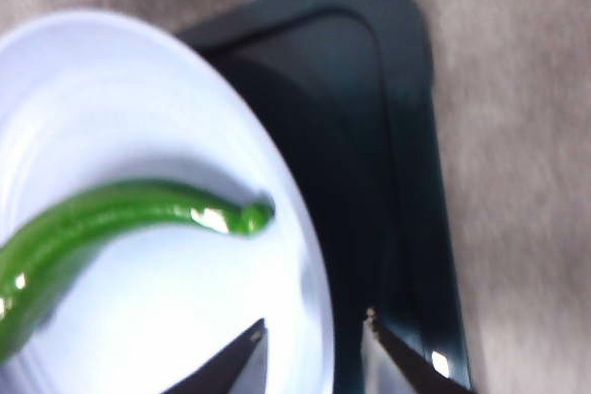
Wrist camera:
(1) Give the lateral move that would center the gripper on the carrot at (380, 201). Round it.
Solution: I can't tell, because I don't see any carrot.
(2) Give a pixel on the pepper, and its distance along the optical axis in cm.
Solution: (105, 228), 16 cm
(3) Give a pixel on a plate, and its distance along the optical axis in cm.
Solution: (136, 336), 19 cm
